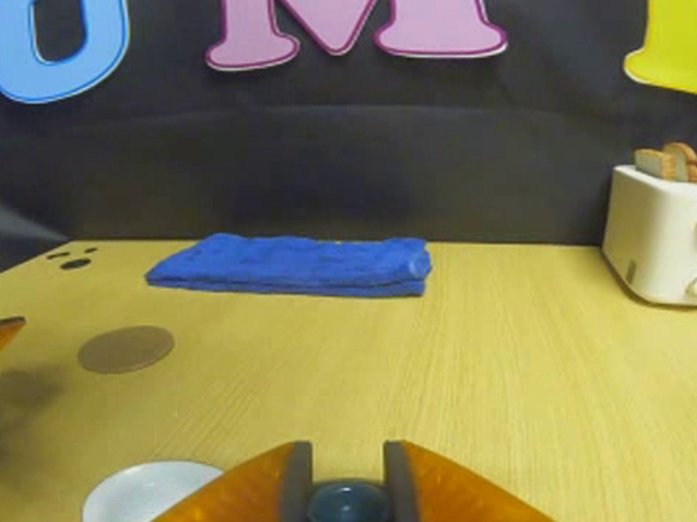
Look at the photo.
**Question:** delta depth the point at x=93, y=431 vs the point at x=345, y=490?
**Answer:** 206 millimeters.

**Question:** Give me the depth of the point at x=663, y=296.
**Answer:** 456 millimeters.

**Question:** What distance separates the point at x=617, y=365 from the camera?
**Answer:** 370 millimeters.

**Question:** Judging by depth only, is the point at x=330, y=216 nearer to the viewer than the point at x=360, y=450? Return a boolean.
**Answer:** False

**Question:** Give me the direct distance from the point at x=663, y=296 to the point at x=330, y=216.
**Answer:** 477 millimeters.

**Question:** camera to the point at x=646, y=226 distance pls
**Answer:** 460 millimeters.

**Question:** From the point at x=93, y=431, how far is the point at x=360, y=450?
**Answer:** 218 millimeters.

